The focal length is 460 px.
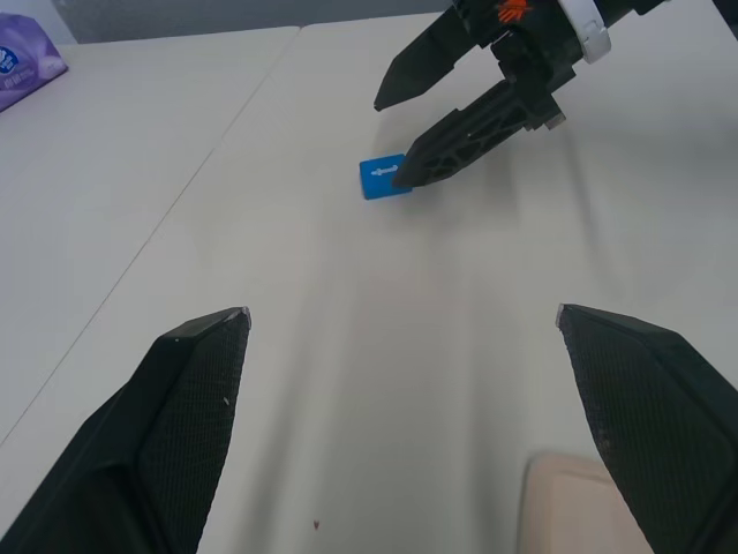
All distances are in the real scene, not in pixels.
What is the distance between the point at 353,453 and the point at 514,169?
199mm

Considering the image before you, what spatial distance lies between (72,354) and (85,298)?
0.140ft

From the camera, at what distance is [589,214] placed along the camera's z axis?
25.3 centimetres

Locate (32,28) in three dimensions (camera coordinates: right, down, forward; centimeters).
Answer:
(-38.0, -28.5, 50.7)

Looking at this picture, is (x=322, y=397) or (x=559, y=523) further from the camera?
(x=322, y=397)

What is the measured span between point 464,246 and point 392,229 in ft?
0.145

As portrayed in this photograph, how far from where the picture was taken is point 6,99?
0.511m

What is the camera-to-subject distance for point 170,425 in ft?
0.214

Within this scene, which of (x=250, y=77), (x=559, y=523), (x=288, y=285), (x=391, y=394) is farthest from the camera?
(x=250, y=77)

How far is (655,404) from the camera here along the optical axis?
0.070 m

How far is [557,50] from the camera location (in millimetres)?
178

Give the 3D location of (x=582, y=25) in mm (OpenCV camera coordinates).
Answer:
(85, -100, 177)

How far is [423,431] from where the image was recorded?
0.191m

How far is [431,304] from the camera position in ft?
0.760

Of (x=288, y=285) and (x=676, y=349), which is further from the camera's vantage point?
(x=288, y=285)

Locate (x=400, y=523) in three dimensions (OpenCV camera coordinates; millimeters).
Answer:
(12, 92, 170)

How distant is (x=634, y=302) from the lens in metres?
0.212

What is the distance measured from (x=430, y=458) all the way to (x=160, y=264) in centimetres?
20.6

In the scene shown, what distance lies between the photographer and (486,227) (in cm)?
25.9

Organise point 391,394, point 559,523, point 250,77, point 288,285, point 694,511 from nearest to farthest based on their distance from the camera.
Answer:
point 694,511 < point 559,523 < point 391,394 < point 288,285 < point 250,77

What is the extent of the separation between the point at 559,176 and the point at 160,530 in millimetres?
278

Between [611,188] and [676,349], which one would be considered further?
[611,188]

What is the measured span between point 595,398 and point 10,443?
0.879ft
